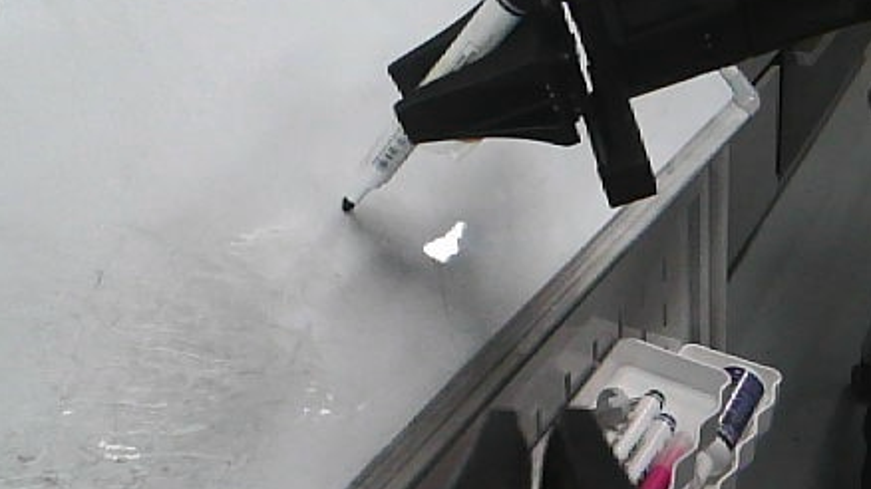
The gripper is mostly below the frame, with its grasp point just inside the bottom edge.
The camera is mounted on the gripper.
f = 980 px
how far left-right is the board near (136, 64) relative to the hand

left by 161 millimeters

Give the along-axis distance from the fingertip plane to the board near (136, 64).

310 millimeters

